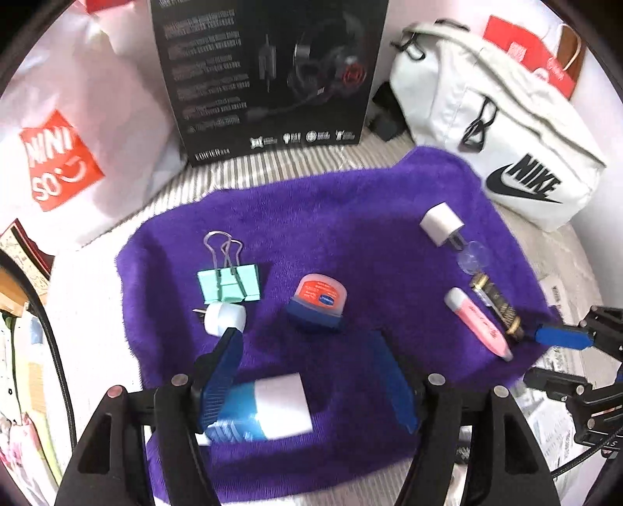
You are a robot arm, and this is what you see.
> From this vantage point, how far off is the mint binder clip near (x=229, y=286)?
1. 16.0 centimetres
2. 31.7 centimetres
1
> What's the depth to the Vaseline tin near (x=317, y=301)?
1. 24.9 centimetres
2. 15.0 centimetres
2
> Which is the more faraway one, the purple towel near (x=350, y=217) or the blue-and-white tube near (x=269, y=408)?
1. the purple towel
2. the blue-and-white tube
1
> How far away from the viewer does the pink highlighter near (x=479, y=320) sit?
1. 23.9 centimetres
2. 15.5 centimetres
2
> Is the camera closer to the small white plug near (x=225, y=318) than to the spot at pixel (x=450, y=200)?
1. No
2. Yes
2
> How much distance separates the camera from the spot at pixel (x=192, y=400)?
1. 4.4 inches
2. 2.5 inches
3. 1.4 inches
2
